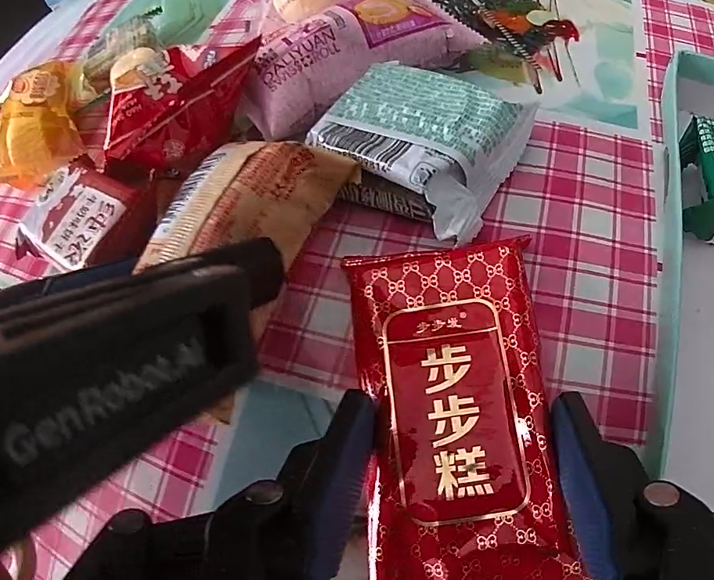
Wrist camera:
Is the surface at 470,45 nearer the camera than the surface at 510,149, or is it the reverse?
surface at 510,149

I want to know how far the surface at 188,44 is from the camera. (Unit: inches) No need to be exact. Number only.
10

what is distance of the surface at 702,240 to the camera
(Unit: inches) No need to be exact. Number only.
5

Tell me how far it is between the surface at 470,45 and the surface at 557,199. (Unit: inches) No need to be exact. Number only.
3

